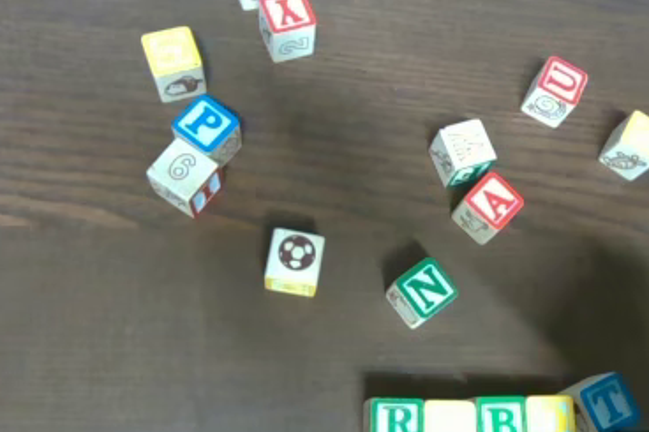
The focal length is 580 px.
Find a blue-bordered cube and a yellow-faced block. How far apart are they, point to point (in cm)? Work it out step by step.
Blue-bordered cube: at (205, 126), depth ≈ 33.9 cm
Yellow-faced block: at (448, 415), depth ≈ 32.2 cm
Difference across the image ≈ 22.0 cm
Depth difference = 33.9 - 32.2 = 1.7 cm
Distance = sqrt(difference across the image^2 + depth difference^2) = sqrt(22.0^2 + 1.7^2) = 22.1 cm
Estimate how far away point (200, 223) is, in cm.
35.6
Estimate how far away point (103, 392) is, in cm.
32.4
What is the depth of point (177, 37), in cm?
34.9
